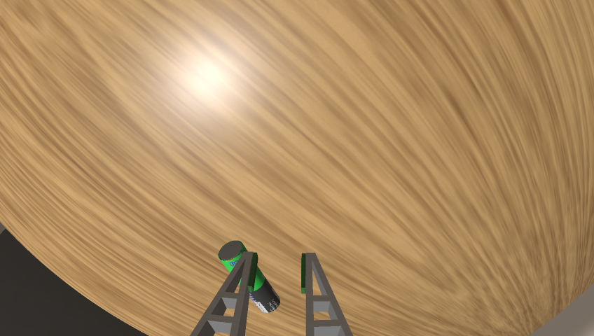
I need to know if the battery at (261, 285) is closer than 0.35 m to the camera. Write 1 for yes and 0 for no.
1
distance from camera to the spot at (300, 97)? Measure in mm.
roughly 124 mm
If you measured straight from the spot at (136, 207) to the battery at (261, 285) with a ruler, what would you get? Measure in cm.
roughly 10 cm
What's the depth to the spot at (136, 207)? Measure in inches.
roughly 6 in
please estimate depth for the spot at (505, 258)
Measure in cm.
roughly 19 cm
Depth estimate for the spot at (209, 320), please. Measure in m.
roughly 0.08 m
